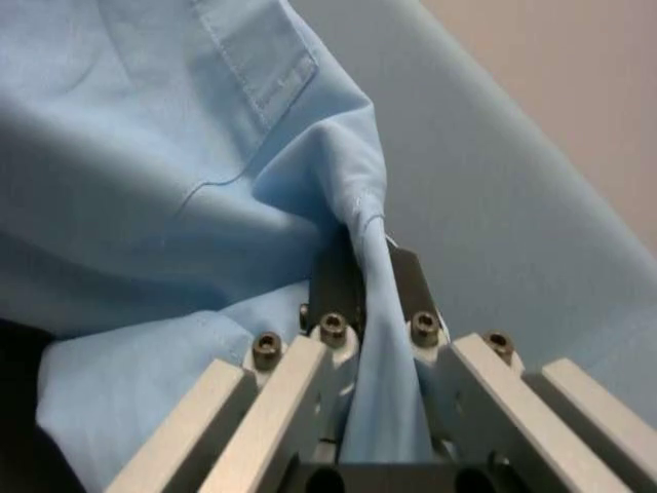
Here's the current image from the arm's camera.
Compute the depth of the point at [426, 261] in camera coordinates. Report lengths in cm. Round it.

50 centimeters

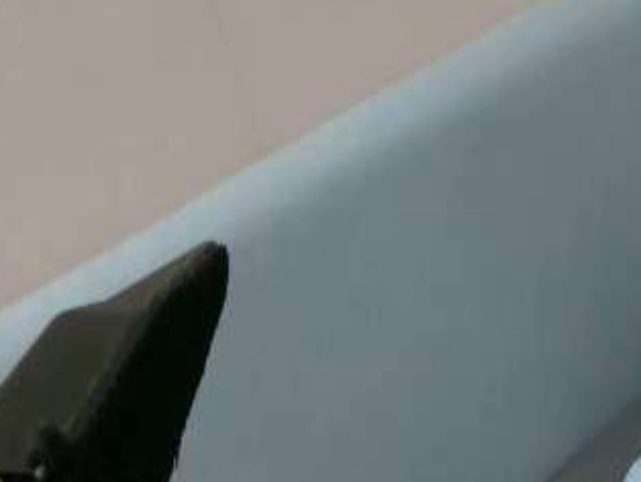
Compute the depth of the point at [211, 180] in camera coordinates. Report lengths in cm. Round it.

67 centimeters

